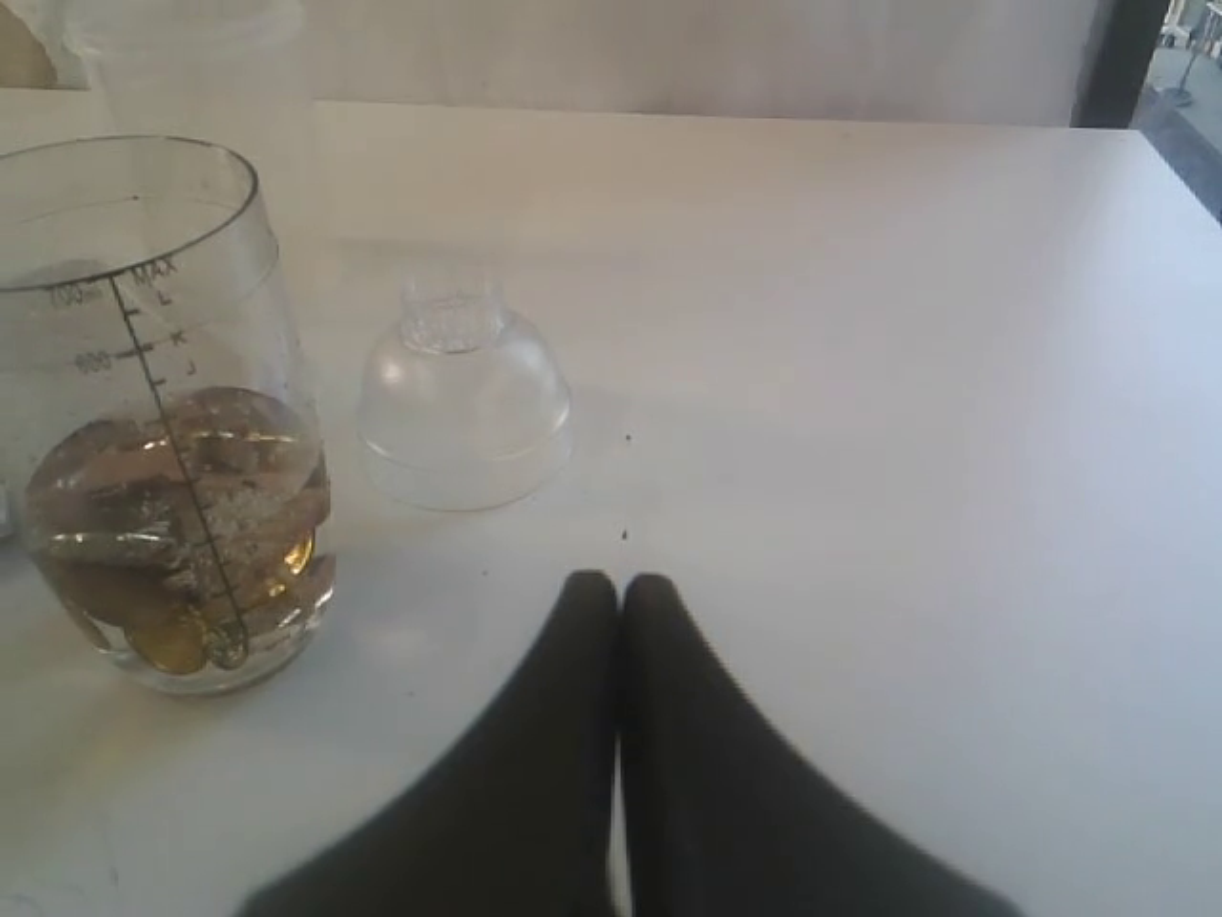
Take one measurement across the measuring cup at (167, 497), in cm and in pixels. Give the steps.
Actual size ≈ 16.4 cm
Endpoints: (107, 138), (200, 692)
Size in pixels = sqrt((200 - 107)^2 + (692 - 138)^2) = 562 px
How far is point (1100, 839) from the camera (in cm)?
25.7
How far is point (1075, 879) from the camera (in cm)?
24.9
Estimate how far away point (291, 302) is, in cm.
49.8
